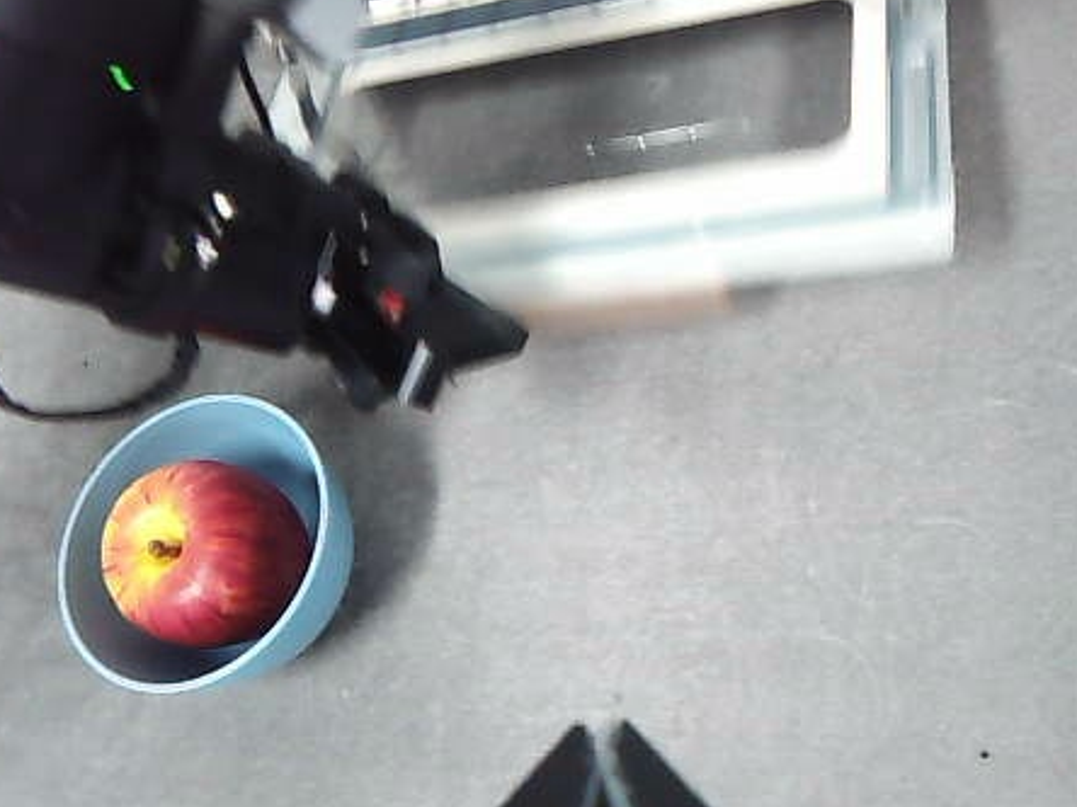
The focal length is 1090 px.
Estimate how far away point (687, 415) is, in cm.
43.7
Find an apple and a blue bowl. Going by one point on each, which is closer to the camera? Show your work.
Apple: at (207, 548), depth ≈ 40.5 cm
Blue bowl: at (224, 427), depth ≈ 45.0 cm
Comparison: 40.5 < 45.0
Answer: apple
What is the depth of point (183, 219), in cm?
31.2
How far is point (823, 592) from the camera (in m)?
0.40
